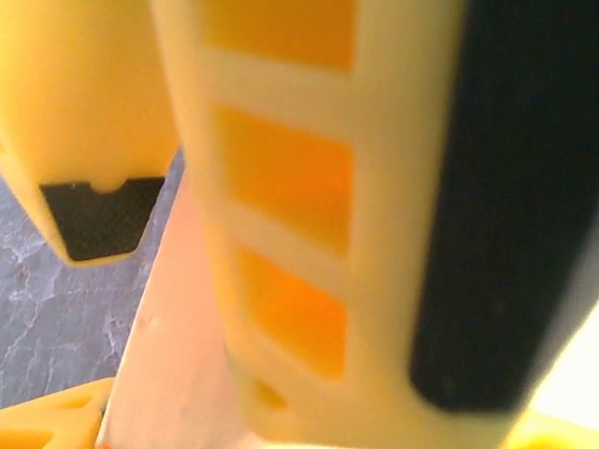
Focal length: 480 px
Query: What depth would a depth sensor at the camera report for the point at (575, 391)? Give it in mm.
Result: About 162 millimeters.
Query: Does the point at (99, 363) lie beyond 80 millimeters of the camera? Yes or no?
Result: Yes.
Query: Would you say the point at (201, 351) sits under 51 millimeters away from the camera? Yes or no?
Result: No.
